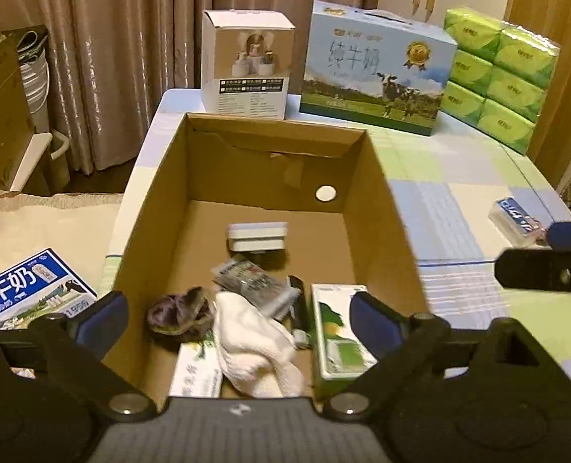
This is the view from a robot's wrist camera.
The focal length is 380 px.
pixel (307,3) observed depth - 1324 mm
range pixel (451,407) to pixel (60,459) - 66 mm
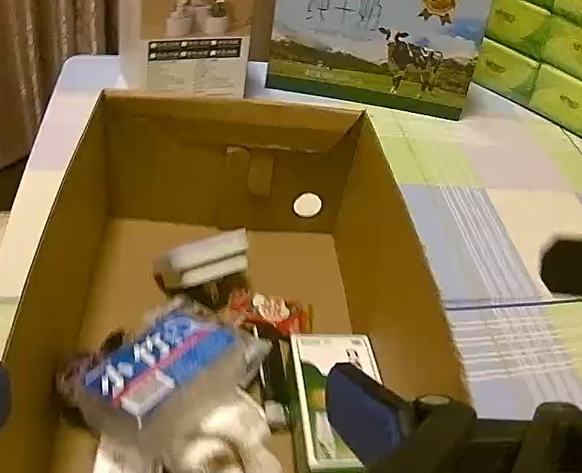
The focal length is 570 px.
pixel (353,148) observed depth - 467 mm
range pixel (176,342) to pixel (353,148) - 239 mm
